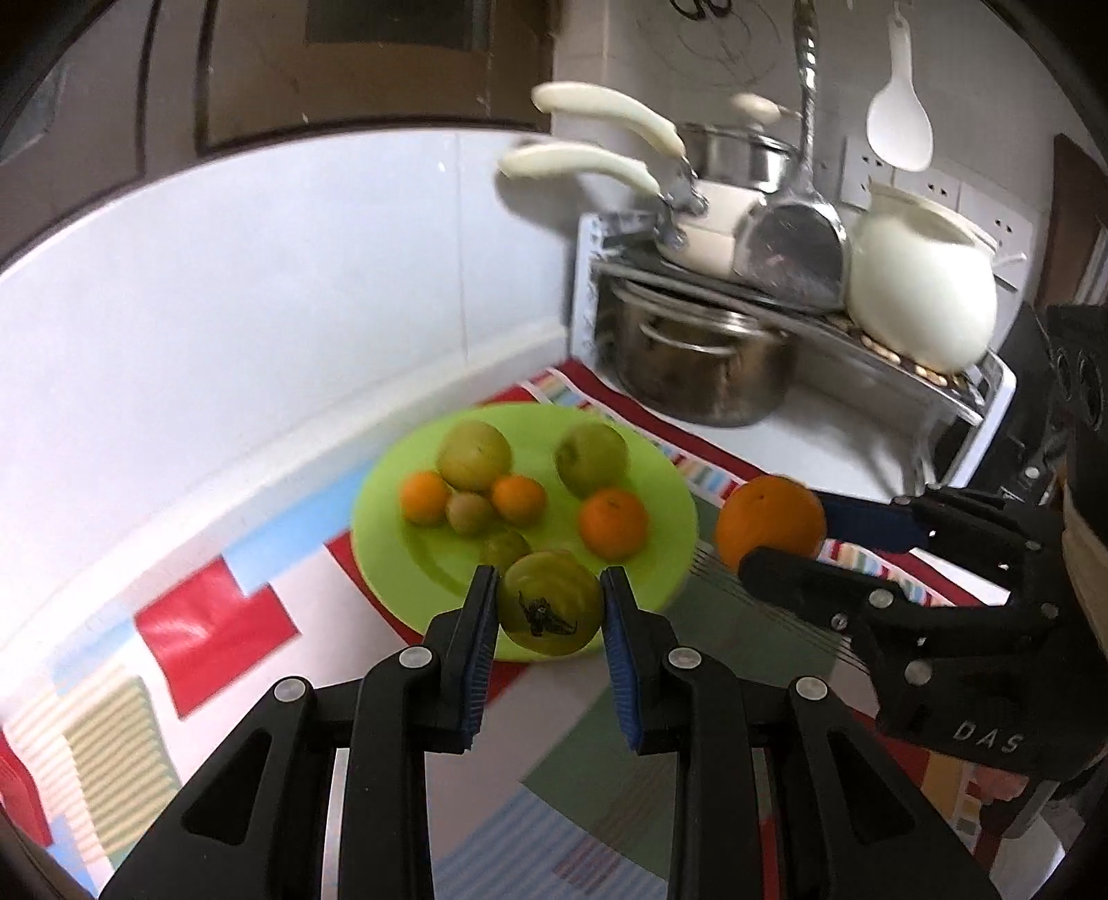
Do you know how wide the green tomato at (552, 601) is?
Maybe 29 millimeters.
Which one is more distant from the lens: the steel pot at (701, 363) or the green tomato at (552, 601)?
The steel pot is deeper.
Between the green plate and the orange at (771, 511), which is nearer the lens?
The orange sits closer.
